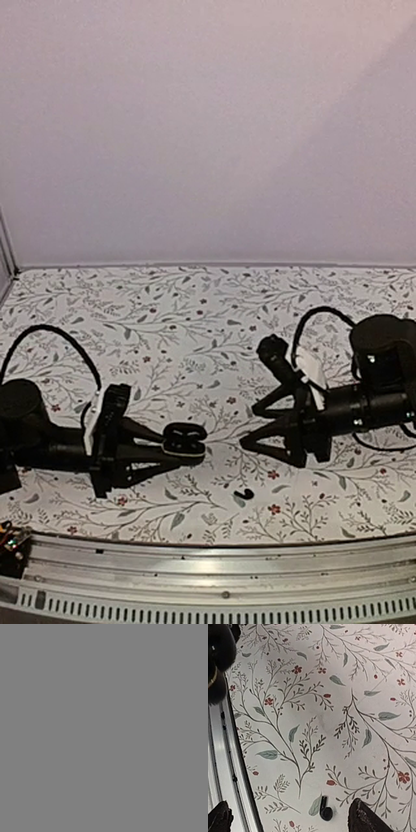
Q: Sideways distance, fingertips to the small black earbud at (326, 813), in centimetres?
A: Right 4.5 centimetres.
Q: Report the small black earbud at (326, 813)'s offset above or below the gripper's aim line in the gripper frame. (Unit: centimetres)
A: Down 11.5 centimetres.
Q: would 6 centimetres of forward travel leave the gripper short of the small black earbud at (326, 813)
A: Yes.
